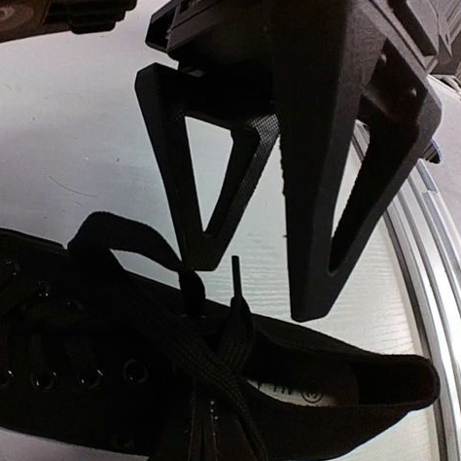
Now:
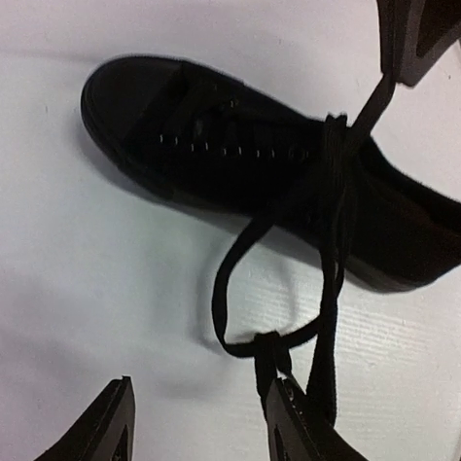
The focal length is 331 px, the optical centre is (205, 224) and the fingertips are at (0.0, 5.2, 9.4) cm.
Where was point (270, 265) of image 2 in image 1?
out of view
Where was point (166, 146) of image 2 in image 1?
out of view
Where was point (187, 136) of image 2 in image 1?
out of view
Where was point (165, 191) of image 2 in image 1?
out of view
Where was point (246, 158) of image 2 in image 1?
[66, 387]
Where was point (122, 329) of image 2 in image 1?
out of view
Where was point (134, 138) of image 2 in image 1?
out of view
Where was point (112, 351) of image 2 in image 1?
out of view
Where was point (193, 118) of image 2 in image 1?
out of view
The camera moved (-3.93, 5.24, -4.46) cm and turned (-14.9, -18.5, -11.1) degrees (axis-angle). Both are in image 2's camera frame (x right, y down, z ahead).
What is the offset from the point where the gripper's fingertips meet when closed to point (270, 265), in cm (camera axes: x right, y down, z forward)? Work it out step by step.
Same point in image 1: out of view, so can't triangulate
Depth by eye ≈ 19.2 cm
Right of the camera = (x − centre x) × depth / focal length = (270 − 205) × 19.2 / 331 = 3.8 cm
Down from the camera = (y − centre y) × depth / focal length = (265 − 224) × 19.2 / 331 = 2.4 cm
From the fingertips = (right, down, depth) − fingertips = (3.8, 2.4, 19.2) − (0.0, 5.2, 9.4) = (3.8, -2.8, 9.8) cm
If I closed now, would that point be between the fingertips? no
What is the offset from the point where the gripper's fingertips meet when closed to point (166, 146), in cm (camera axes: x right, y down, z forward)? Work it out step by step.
Same point in image 1: out of view, so can't triangulate
Depth by eye ≈ 16.4 cm
Right of the camera ≈ -2.0 cm
Down from the camera ≈ -4.0 cm
From the fingertips = (right, down, depth) − fingertips = (-2.0, -4.0, 16.4) − (0.0, 5.2, 9.4) = (-2.0, -9.2, 7.0) cm
If I closed now, would that point be between the fingertips? no
